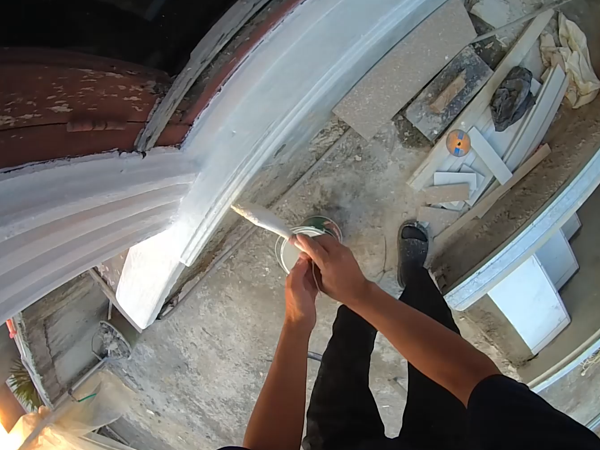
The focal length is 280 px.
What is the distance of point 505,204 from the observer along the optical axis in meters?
0.765

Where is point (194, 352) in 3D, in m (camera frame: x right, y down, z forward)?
(-0.631, 0.728, 1.396)

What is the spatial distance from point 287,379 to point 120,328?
1612mm

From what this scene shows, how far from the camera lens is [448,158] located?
2.669 feet

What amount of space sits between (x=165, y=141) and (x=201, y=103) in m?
0.081

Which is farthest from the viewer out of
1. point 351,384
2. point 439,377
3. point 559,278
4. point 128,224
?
point 559,278

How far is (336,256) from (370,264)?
651mm

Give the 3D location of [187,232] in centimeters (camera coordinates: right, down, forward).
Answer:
(-23.4, 1.3, 53.9)

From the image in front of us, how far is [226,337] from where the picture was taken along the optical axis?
1284 mm

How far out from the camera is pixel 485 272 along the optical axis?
69.9cm

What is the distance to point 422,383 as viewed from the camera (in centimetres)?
46.6

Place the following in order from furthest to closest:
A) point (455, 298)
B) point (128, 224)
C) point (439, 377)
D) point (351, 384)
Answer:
point (455, 298) → point (351, 384) → point (128, 224) → point (439, 377)

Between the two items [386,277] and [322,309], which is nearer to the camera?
[386,277]

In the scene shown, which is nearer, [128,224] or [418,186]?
[128,224]

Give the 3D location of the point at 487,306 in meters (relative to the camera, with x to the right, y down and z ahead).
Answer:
(0.749, 0.321, 0.880)

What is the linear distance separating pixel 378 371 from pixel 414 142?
1040mm

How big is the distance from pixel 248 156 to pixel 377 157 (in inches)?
22.44

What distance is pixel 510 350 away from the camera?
89.9 centimetres

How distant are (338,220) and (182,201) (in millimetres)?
606

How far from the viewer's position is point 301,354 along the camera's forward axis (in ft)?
1.263

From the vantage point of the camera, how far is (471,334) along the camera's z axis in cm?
97.0

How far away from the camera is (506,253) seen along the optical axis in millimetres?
656

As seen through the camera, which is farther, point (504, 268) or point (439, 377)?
point (504, 268)
